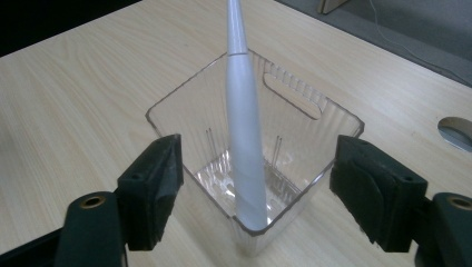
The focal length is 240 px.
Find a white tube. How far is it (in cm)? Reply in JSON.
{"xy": [242, 91], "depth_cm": 16.4}
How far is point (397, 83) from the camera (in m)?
0.312
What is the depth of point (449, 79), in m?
0.313
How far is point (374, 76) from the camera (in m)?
0.321
